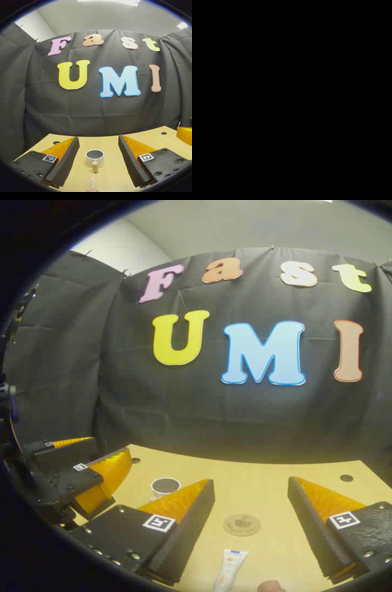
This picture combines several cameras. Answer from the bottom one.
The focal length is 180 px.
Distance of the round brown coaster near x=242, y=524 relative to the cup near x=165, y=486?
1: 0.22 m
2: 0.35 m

1

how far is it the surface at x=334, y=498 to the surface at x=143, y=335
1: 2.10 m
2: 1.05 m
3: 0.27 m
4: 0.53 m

2

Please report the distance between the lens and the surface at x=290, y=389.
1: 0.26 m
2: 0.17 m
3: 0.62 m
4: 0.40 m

3

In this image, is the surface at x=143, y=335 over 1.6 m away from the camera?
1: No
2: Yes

1

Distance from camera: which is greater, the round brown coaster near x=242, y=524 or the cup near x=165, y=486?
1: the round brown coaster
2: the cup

2

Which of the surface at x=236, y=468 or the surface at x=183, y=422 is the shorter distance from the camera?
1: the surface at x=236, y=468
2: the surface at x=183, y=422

1

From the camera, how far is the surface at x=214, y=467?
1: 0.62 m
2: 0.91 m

1

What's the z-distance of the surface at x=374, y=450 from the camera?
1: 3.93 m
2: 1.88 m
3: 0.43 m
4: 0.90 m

3

